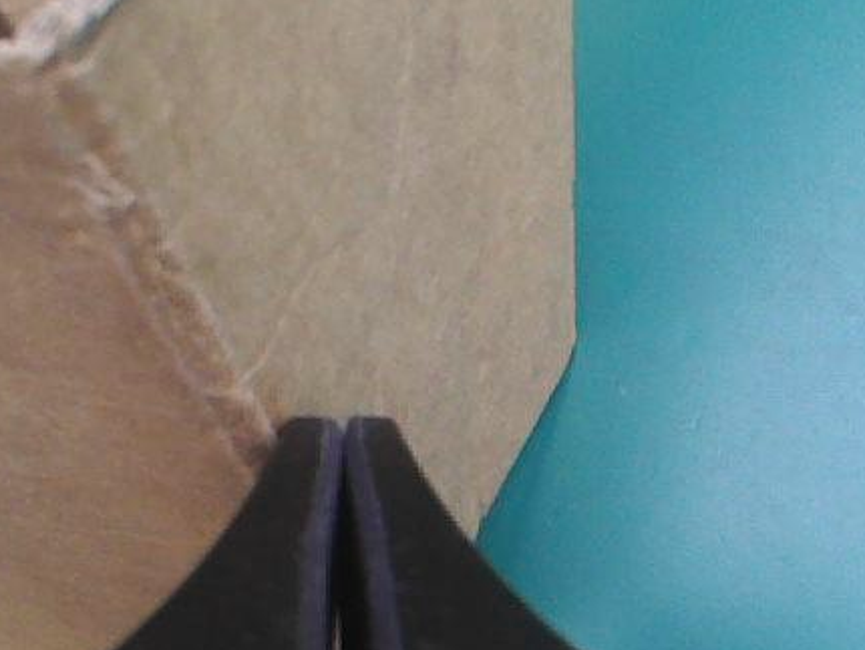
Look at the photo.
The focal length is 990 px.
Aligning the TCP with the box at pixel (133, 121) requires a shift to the left.
